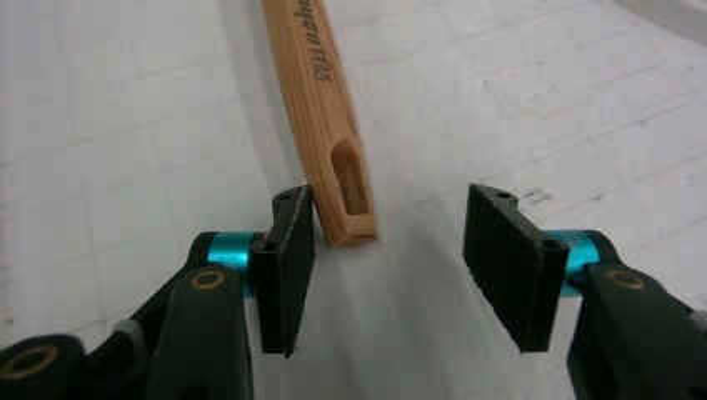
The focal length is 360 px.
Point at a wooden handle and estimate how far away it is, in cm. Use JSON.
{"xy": [310, 74], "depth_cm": 9.3}
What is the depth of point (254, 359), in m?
0.094
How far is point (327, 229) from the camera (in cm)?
9.0
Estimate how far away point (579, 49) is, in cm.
14.7
